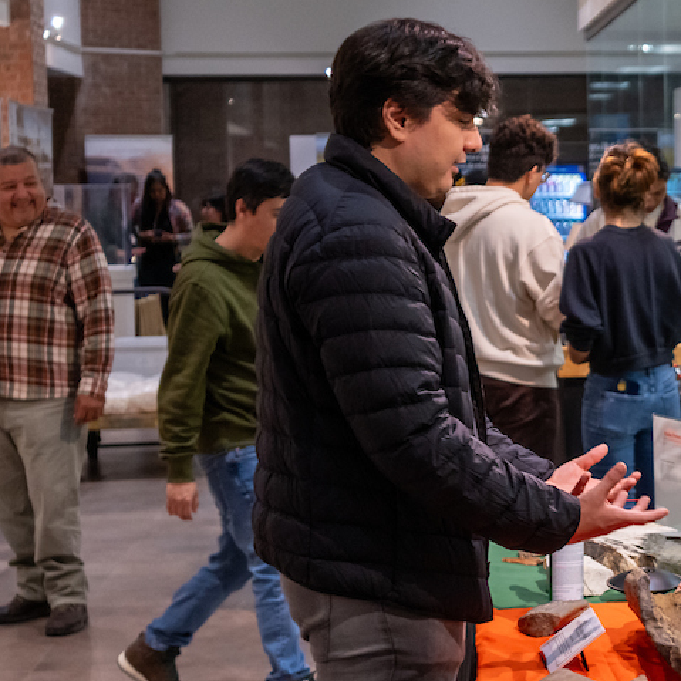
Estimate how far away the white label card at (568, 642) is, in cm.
215.4
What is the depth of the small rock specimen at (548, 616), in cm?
246.3
